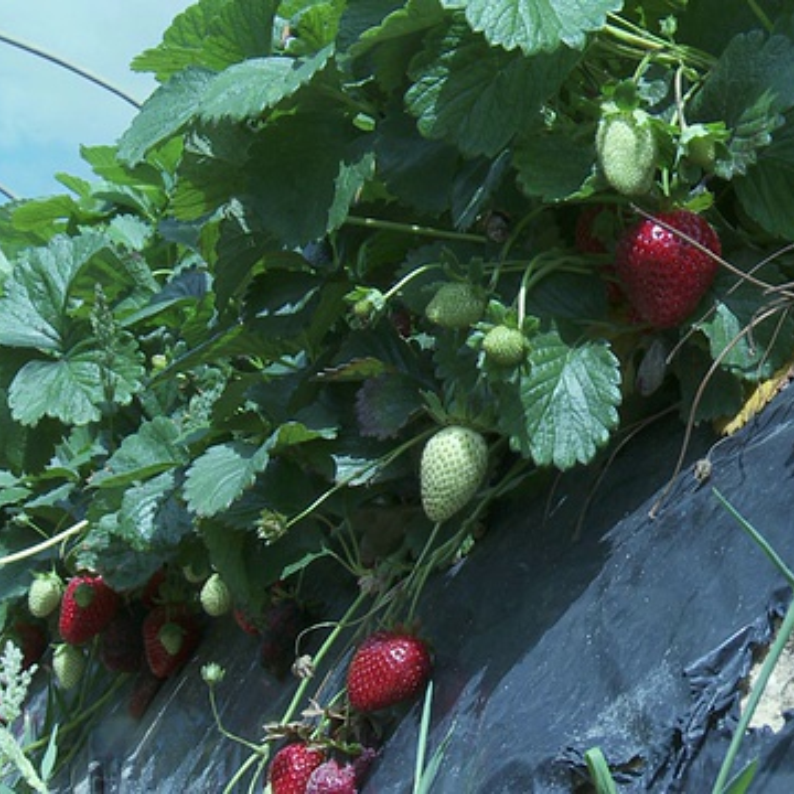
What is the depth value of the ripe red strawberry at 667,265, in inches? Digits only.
34.0
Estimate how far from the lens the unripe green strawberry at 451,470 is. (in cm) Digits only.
90.4
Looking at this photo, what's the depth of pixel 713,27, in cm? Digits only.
91.2
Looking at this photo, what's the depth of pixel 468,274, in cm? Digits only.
90.1
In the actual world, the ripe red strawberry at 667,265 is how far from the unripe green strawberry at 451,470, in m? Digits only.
0.114
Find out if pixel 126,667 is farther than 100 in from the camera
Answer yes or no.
no
